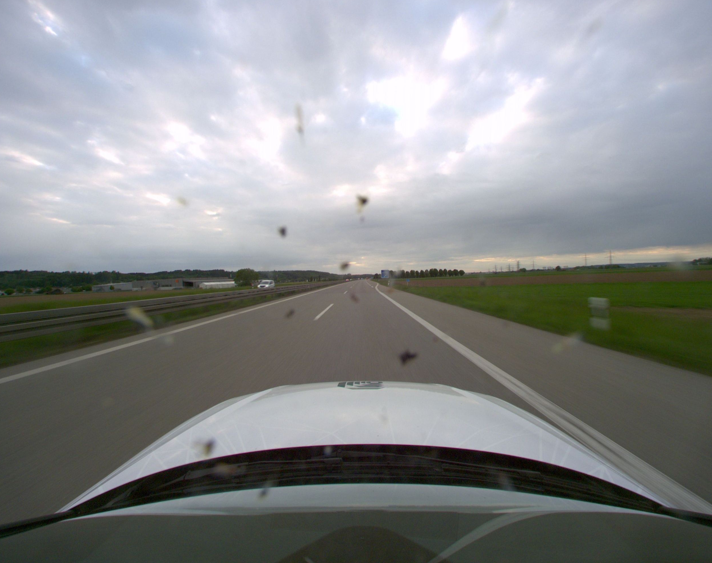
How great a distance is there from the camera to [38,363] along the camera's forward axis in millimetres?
5219

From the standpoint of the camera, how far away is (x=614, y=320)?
7.14 m

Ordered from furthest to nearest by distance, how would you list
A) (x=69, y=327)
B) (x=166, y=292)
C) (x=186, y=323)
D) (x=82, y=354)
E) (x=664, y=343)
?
1. (x=166, y=292)
2. (x=186, y=323)
3. (x=69, y=327)
4. (x=82, y=354)
5. (x=664, y=343)

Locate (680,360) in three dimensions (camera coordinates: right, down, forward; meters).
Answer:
(5.51, 1.32, 4.70)

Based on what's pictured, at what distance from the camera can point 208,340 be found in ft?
23.2

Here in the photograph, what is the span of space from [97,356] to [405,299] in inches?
630

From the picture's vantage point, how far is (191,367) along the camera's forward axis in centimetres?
491

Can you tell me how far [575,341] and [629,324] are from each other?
118cm

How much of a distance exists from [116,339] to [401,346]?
739 cm

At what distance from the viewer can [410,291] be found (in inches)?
1177

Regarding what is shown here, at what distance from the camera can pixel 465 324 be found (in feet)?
29.0

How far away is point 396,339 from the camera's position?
6.78m

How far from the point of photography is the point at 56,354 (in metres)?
5.84

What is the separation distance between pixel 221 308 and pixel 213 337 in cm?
760

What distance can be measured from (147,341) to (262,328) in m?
2.86

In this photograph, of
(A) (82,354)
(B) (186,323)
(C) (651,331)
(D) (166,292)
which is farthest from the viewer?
(D) (166,292)

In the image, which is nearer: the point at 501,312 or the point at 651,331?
the point at 651,331

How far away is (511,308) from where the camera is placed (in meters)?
10.2

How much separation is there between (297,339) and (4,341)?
5604 millimetres

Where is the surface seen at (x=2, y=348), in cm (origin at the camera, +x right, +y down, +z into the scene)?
(-769, 142, 603)

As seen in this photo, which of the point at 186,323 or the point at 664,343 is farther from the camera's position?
the point at 186,323

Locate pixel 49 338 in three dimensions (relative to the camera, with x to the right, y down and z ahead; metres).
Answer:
(-7.52, 1.37, 6.81)

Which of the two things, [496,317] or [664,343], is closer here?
[664,343]
